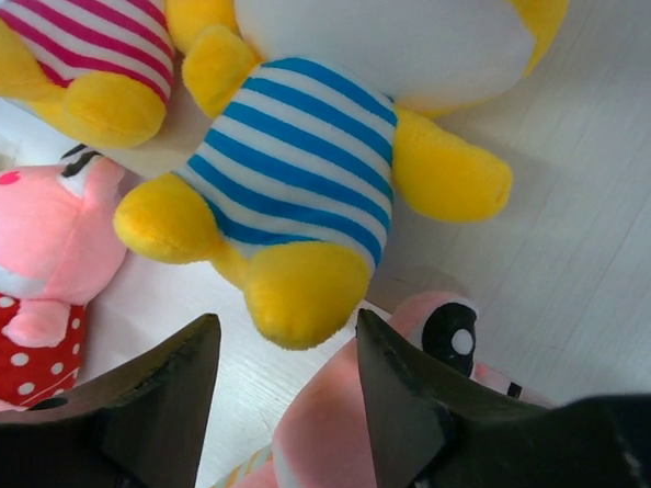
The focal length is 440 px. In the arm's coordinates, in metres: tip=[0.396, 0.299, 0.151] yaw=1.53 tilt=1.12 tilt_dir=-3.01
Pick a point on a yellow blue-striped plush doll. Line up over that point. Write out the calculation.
Yellow blue-striped plush doll: at (301, 154)
Where the gripper would land: (287, 322)
Gap right in the image ≈ 0.014 m
Gap up in the image ≈ 0.049 m
Image right, in the arm's axes = (cos(yaw), sin(yaw)) = (cos(1.53), sin(1.53)) = (0.041, 0.999)
Image up, in the arm's axes = (-sin(yaw), cos(yaw)) = (-0.999, 0.041)
Move = gap right × image right + gap up × image up = 0.014 × (0.041, 0.999) + 0.049 × (-0.999, 0.041) = (-0.048, 0.016) m
Goal = tip + move = (0.396, 0.299) + (-0.048, 0.016) = (0.348, 0.315) m
Distance to move = √((-0.048)² + 0.016²) = 0.051 m
Lined up to begin with (within 0.02 m)? 0.051 ≥ 0.02, so no
